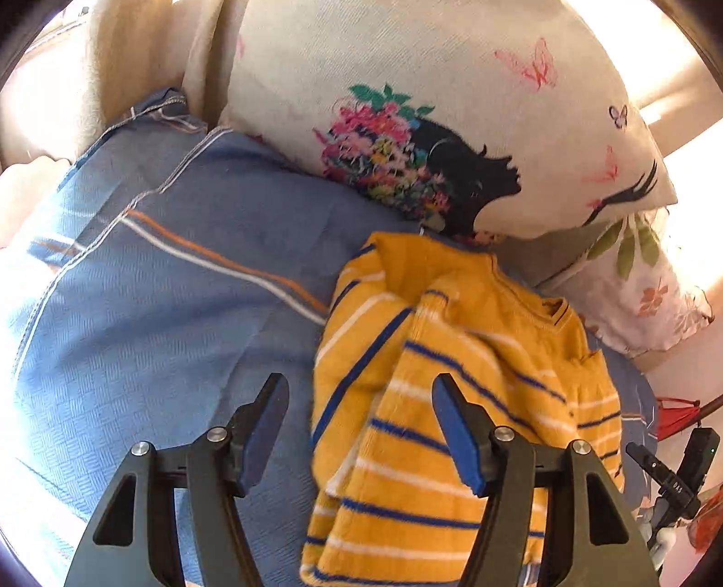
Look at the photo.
Prompt: Find the distance between the cream cushion seen at (431,133) and the camera. I need it in cm. Just the number.
Response: 15.7

Prompt: Estimate how far from the lens the spot at pixel (222,162) is. I need it in cm. Just the number.
Response: 19.7

Prompt: Point to a blue bedspread.
Response: (157,316)

